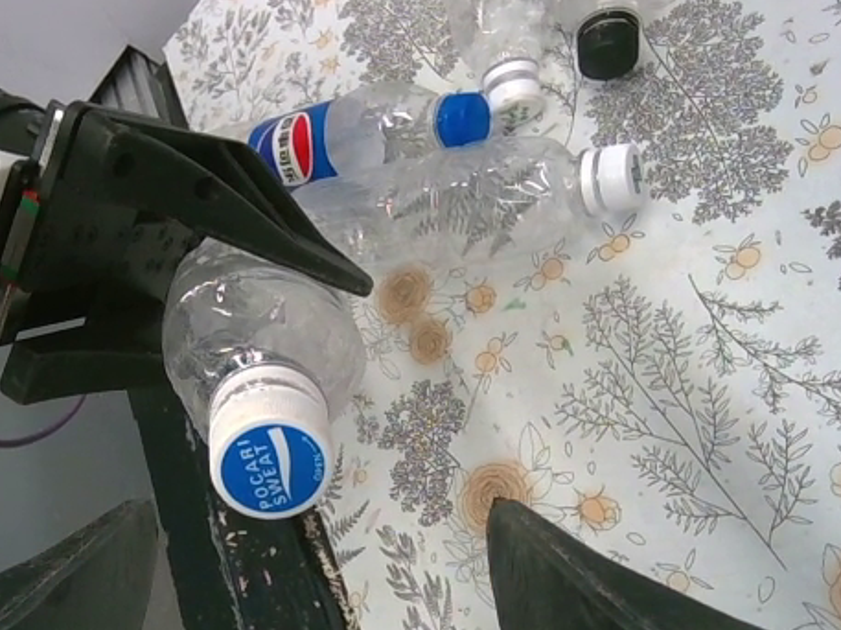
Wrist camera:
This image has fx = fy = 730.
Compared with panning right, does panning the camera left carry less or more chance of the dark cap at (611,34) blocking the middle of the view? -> Less
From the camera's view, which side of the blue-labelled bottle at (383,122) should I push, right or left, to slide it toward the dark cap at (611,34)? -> Left
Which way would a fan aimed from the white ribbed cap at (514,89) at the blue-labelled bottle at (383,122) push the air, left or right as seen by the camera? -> Left
